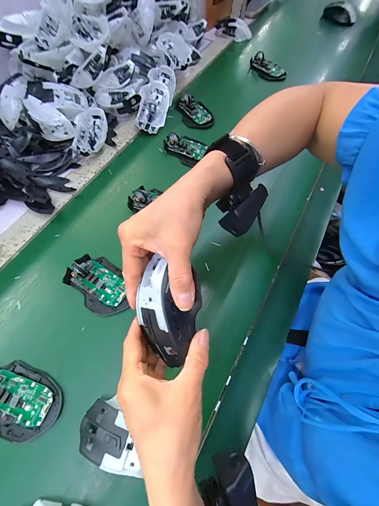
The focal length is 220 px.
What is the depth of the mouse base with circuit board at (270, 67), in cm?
63.9
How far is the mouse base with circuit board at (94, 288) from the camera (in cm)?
35.2
